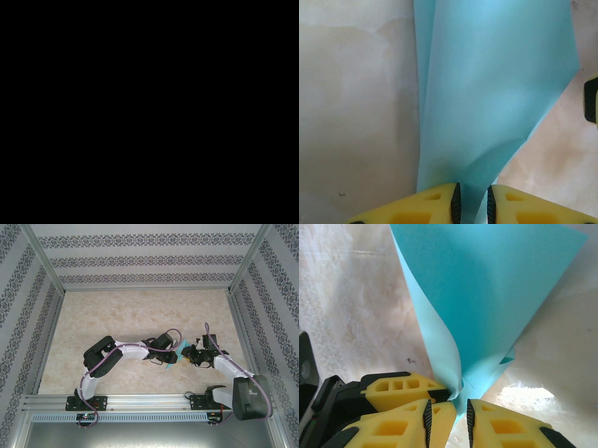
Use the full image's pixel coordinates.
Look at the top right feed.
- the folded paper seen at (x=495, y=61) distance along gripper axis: 1.1 inches
